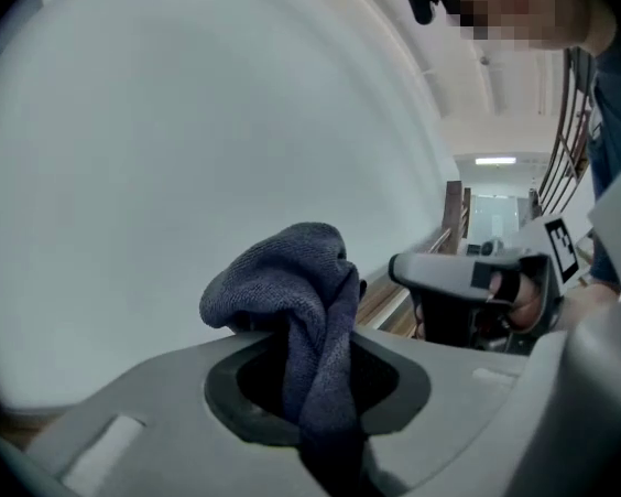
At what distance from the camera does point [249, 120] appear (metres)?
about 0.221m

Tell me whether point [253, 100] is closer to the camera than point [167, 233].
no

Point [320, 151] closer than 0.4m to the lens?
yes

